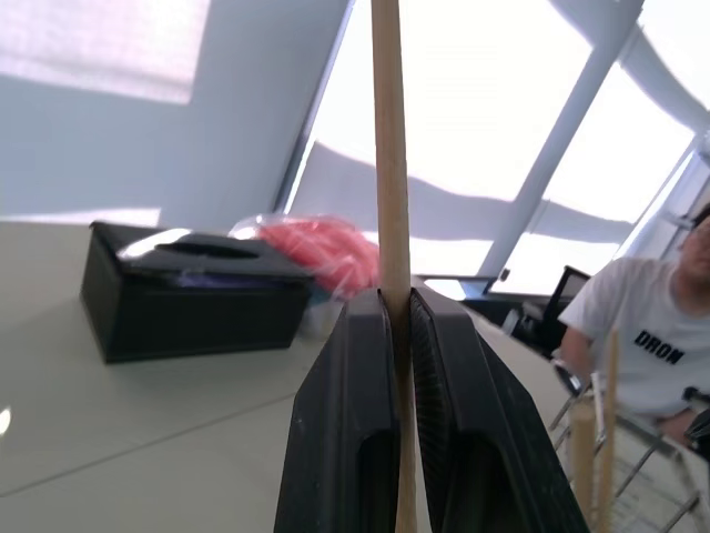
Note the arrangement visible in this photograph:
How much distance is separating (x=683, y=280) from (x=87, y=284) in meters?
1.09

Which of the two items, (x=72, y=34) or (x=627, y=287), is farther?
(x=627, y=287)

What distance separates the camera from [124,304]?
0.37 meters

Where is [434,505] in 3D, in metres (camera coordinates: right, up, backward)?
(0.013, -0.037, -0.067)

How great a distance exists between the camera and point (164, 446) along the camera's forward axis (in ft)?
1.06

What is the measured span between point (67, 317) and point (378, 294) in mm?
422

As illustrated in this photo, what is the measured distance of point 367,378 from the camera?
0.07 m

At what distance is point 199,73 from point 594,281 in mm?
977

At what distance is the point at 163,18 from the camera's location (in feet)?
2.50

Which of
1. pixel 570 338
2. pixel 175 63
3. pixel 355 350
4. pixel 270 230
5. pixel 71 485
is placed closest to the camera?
pixel 355 350

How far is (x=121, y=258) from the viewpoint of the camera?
36.9 centimetres

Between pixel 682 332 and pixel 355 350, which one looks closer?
pixel 355 350

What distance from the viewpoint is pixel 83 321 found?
41.4cm

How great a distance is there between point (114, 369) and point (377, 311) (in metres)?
0.37

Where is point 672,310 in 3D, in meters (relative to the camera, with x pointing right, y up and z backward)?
(0.699, -0.086, -0.940)

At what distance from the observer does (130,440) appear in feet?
1.04

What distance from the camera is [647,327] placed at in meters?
0.96

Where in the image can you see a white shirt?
(655, 333)
